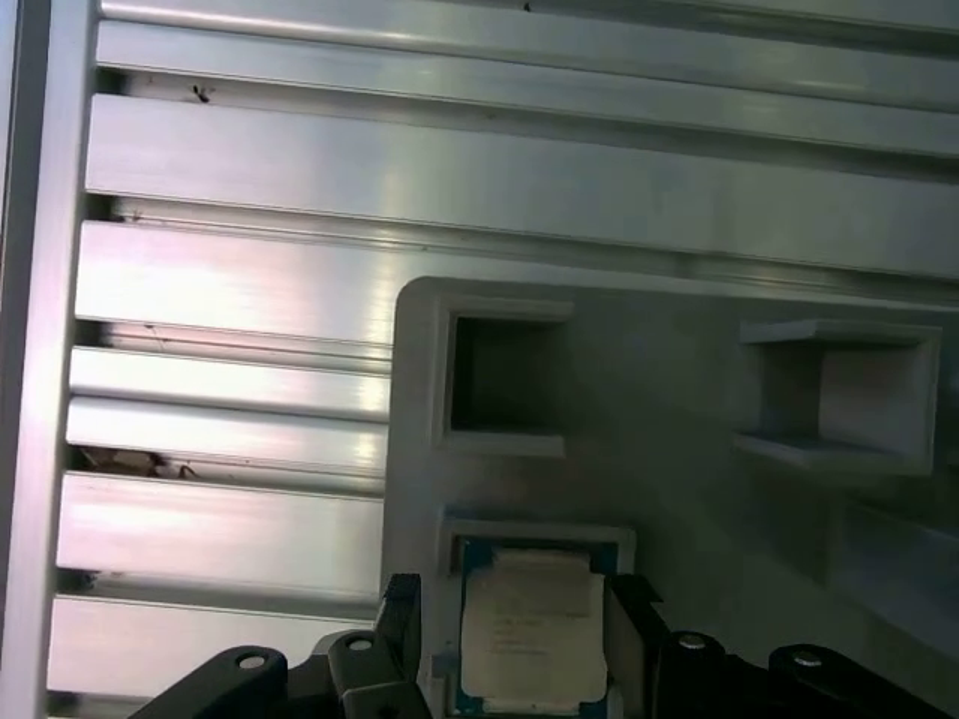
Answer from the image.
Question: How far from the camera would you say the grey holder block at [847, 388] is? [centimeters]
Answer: Somewhere near 17cm.

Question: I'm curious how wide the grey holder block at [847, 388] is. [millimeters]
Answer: 46mm wide.

